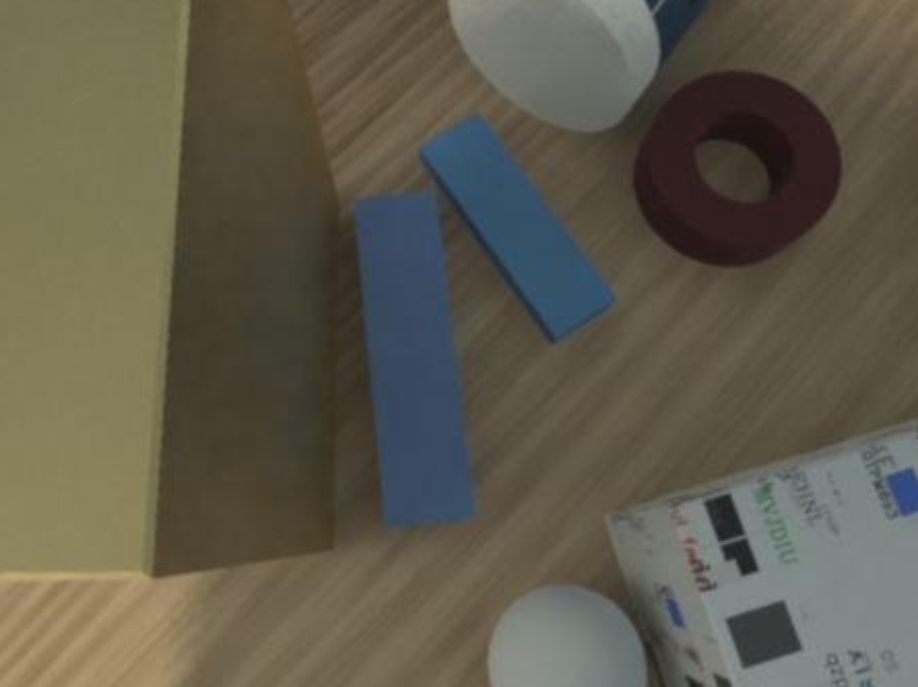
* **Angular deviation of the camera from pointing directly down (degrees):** 14
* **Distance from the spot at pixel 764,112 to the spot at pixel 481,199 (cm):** 9.6
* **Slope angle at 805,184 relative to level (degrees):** 0
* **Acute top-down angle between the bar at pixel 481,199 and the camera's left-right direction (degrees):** 56
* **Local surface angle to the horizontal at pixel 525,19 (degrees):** 90
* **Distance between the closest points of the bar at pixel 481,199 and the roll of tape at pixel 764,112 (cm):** 2.8
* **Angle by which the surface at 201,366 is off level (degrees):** 90
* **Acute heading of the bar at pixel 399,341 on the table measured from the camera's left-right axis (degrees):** 83
